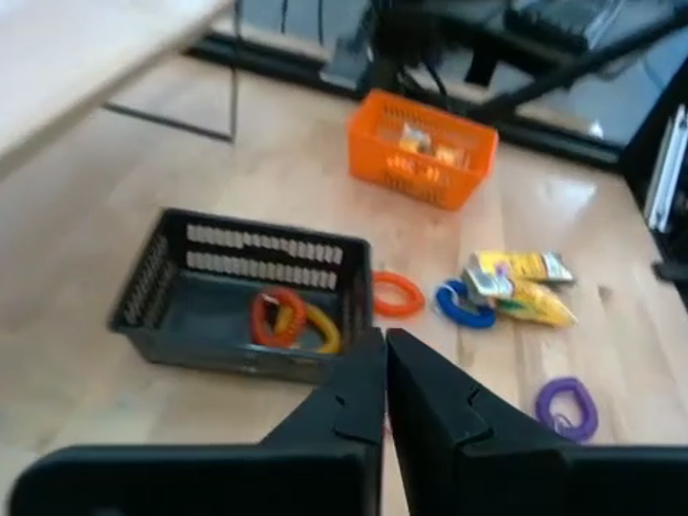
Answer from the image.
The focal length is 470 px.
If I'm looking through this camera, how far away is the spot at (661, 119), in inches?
22.5 inches
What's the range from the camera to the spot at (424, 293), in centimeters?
40.8 centimeters
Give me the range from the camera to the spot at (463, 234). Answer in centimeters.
48.2 centimeters
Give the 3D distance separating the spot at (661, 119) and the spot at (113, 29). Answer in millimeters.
605 millimeters
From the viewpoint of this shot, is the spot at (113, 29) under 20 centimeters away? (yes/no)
no
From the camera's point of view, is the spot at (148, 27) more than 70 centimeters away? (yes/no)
no
